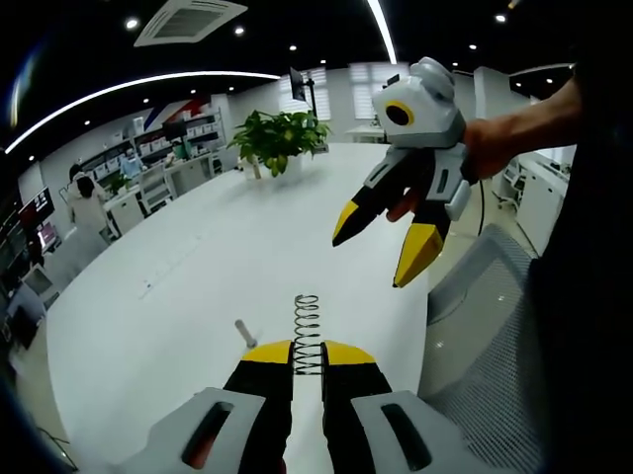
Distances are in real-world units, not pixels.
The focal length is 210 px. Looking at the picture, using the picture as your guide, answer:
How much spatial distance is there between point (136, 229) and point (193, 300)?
2.431 ft

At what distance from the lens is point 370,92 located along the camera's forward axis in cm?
412.5

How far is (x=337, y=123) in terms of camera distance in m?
4.922

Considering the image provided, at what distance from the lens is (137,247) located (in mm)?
590

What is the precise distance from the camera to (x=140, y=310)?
338 mm

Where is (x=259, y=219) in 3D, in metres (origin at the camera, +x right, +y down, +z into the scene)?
(-0.155, -0.080, 0.609)

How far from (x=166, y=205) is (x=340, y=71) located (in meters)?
5.740

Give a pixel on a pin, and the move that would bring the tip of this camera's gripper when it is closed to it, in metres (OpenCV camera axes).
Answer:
(243, 334), offset (-0.095, 0.060, 0.139)

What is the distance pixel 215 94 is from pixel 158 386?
7789 mm

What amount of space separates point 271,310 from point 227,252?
22.7 centimetres

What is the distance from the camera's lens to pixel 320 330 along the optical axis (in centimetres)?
29.0

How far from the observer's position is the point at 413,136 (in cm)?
15.8

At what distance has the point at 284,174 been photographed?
0.809 m

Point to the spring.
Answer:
[308, 334]

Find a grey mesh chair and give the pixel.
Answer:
(474,326)

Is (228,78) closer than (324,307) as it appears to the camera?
No

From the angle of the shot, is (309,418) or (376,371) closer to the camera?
(376,371)

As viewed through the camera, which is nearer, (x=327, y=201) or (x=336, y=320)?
(x=336, y=320)

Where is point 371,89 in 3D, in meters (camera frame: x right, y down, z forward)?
(1.530, -4.013, 4.070)

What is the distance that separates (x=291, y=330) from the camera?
29.6 centimetres
